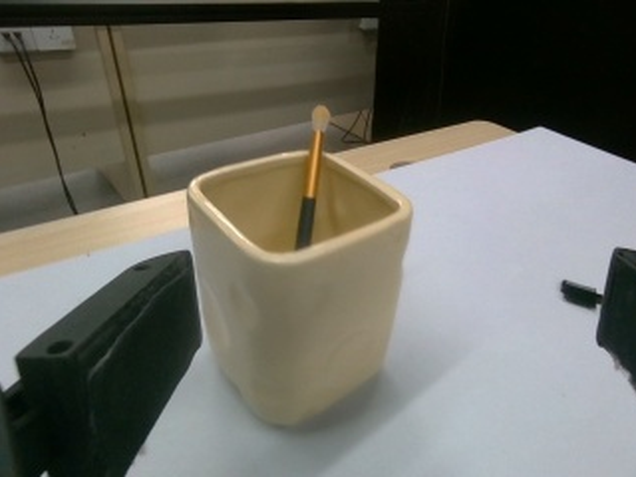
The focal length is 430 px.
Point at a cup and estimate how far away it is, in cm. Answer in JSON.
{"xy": [301, 289], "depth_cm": 16.2}
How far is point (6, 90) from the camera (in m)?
1.07
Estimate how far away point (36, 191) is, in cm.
141.6
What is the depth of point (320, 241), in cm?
25.5
